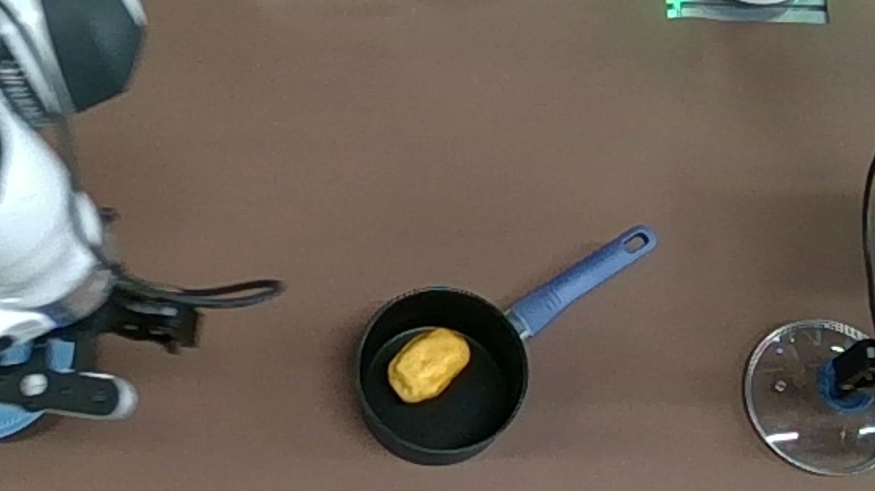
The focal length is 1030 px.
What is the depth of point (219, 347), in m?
1.115
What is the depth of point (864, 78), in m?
1.219
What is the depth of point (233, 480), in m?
1.066
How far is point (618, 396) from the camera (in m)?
1.096
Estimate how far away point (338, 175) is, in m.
1.179
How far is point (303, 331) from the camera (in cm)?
112.5
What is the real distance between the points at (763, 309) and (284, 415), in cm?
53.3
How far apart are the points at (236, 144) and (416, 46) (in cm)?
24.6
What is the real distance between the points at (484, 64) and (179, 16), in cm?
37.0
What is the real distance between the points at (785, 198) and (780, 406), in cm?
24.7
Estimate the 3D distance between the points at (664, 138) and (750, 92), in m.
0.125
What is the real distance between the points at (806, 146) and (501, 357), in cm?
45.3
